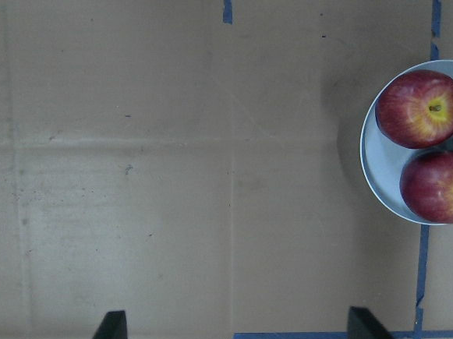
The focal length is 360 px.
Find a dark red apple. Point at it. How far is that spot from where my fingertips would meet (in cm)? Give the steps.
Where the fingertips would meet: at (235, 318), depth ≈ 16.0 cm
Dark red apple: at (415, 108), depth ≈ 35.0 cm
Ahead = object depth - fingertip depth = 35.0 - 16.0 = 19.0 cm
Right of the fingertips ≈ 18.9 cm
Down from the fingertips ≈ -13.5 cm
Total distance = √(ahead² + right² + down²) = √(19.0² + 18.9² + (-13.5)²) = 30.0 cm
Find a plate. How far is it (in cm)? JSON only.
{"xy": [383, 159], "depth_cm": 41.4}
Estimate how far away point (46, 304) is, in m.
0.439
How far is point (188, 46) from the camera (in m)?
0.408
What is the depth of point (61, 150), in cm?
42.0
